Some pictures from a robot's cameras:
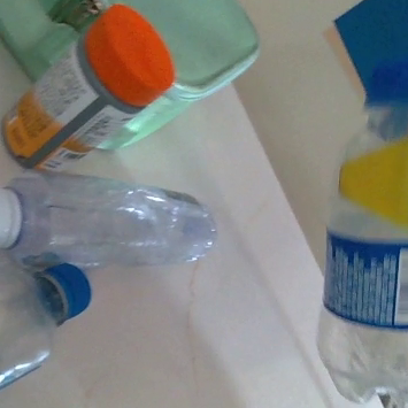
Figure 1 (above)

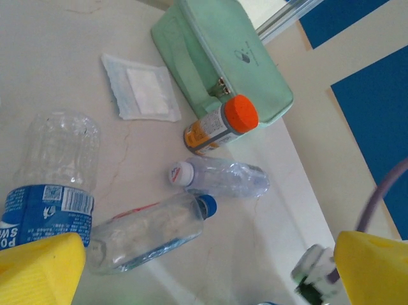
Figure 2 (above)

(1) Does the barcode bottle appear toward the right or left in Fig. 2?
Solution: Left.
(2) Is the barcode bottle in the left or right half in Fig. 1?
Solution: Right.
